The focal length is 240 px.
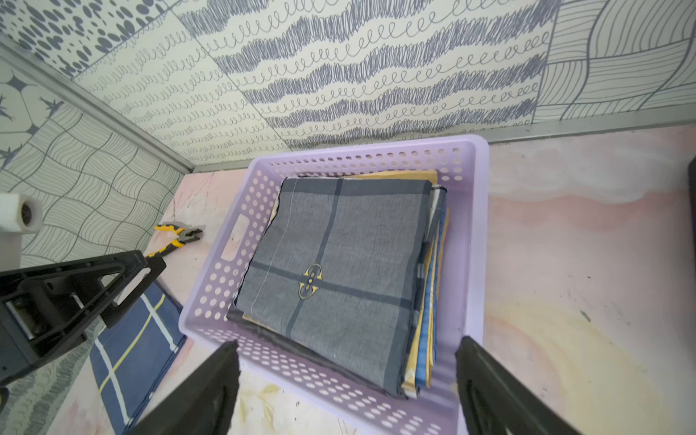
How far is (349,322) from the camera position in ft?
0.802

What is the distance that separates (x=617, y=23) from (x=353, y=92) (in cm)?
27.4

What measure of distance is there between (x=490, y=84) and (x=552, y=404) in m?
0.310

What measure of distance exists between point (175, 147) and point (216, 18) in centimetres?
43.4

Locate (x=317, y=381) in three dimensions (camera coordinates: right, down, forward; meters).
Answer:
(-0.026, 0.150, 0.233)

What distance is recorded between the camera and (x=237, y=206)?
37.9cm

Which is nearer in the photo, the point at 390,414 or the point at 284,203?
the point at 390,414

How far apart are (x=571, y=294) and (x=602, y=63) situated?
0.752ft

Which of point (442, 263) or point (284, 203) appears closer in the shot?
point (442, 263)

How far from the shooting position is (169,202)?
2.235 feet

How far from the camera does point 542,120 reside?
1.054ft

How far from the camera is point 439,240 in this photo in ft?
0.868

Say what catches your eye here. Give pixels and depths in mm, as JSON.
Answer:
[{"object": "folded blue cloth", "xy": [131, 354], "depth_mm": 433}, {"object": "pillowcase", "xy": [339, 271], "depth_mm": 276}]

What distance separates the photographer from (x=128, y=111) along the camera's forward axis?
0.544m

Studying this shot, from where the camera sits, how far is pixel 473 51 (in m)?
0.275

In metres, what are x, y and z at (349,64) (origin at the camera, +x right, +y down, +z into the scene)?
(0.007, -0.181, 0.317)

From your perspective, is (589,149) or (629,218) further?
(589,149)

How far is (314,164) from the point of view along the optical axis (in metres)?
0.364
